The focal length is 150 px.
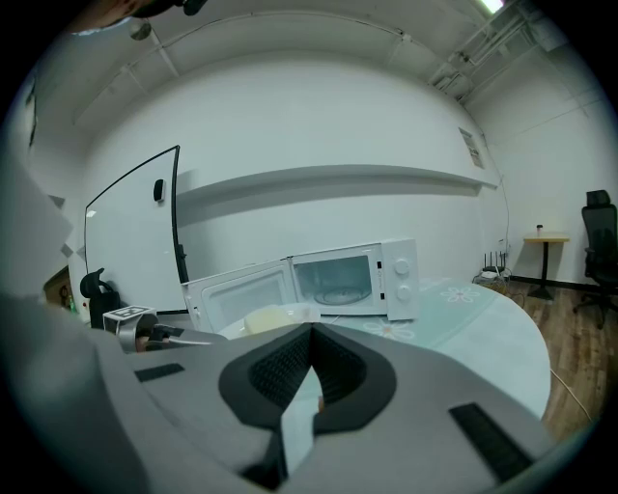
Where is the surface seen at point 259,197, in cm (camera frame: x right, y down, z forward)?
(-33.5, -32.7, 88.4)

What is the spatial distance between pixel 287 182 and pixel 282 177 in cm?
7.8

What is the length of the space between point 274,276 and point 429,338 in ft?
1.64

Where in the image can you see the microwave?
(357, 279)

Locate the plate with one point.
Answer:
(307, 313)

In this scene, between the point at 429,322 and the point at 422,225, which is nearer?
the point at 429,322

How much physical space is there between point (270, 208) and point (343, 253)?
618mm

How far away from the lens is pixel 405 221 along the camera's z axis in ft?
3.44

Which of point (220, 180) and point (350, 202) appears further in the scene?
point (350, 202)

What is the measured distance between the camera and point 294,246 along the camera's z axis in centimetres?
91.9

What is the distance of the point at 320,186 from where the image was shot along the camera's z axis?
945 millimetres

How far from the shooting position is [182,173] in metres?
0.67

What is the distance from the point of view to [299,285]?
1.922 ft

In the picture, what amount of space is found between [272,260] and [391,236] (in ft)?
3.04

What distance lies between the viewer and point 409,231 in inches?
41.51

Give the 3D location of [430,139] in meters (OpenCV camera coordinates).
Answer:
(1.105, -1.012, 0.943)

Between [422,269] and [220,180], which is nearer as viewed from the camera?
[220,180]

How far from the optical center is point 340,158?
0.81 metres

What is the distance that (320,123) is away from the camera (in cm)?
78.7
